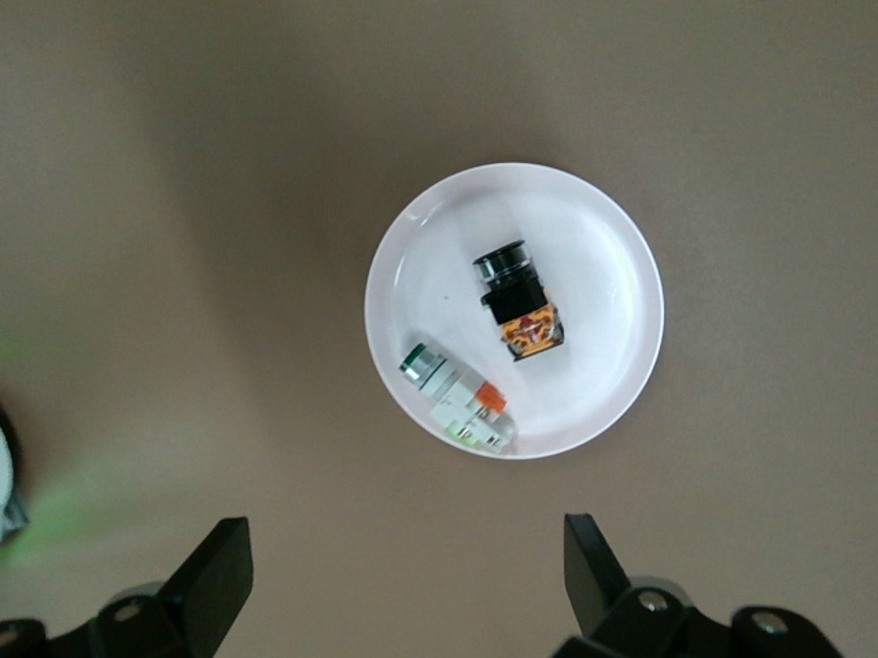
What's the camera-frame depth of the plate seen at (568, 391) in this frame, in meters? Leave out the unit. 0.338
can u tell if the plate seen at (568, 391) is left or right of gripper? right
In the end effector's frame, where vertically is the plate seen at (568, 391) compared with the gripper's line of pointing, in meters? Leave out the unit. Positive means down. -0.001
